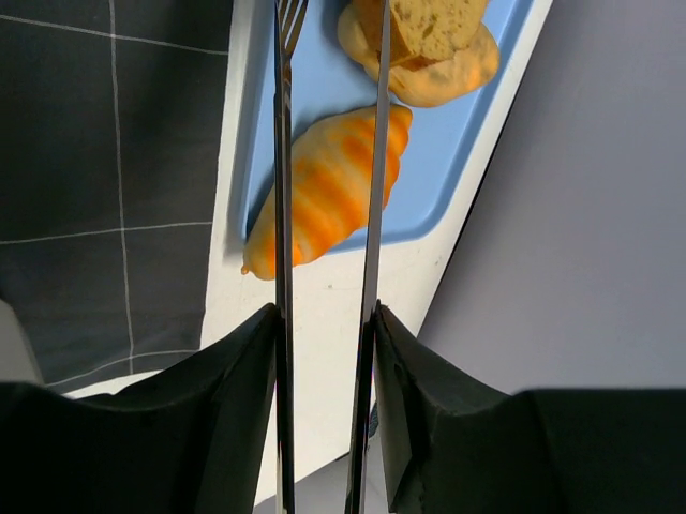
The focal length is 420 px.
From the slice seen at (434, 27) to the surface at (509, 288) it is thirty-three centimetres.
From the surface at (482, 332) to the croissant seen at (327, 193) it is thirty-three centimetres.
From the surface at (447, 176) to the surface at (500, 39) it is twelve centimetres.
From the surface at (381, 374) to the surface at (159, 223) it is eighteen centimetres.
